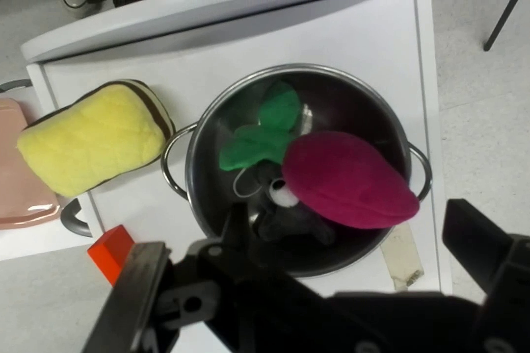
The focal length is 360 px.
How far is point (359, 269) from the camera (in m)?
0.268
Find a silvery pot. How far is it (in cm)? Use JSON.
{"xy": [291, 67], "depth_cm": 17.9}
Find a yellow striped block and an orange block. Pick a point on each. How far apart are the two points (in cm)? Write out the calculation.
Yellow striped block: at (94, 139), depth ≈ 19.6 cm
Orange block: at (112, 252), depth ≈ 24.3 cm
Gap in the image plane ≈ 7.3 cm
Depth gap = 24.3 - 19.6 = 4.7 cm
Straight-line distance = sqrt(gap in the image plane^2 + depth gap^2) = sqrt(7.3^2 + 4.7^2) = 8.7 cm
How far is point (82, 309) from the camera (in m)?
1.272
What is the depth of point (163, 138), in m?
0.208
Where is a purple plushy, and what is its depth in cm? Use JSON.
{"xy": [347, 181], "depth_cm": 17.5}
